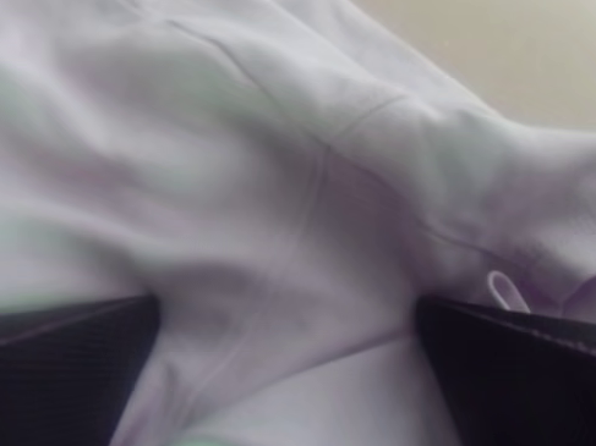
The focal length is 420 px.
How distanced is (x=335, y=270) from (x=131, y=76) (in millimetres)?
71

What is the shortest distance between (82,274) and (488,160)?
10.0cm

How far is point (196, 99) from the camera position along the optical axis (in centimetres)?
9.7

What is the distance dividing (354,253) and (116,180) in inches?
2.30

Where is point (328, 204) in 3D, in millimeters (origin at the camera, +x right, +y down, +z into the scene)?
(7, -4, 97)

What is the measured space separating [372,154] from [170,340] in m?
0.06

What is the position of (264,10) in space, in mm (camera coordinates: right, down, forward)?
(-9, -60, 108)

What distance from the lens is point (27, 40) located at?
0.10 m

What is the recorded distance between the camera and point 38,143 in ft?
0.31

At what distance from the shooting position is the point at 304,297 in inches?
3.66

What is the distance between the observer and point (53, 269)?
89mm

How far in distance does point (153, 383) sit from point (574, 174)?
0.376ft

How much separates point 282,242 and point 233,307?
1.8cm

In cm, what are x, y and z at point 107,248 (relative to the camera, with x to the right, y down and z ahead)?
(-4.5, 0.6, 9.1)

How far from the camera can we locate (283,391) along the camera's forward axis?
0.284 feet

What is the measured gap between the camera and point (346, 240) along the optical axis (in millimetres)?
96

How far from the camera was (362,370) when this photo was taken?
9.1cm

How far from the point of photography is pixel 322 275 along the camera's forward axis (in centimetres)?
9.4
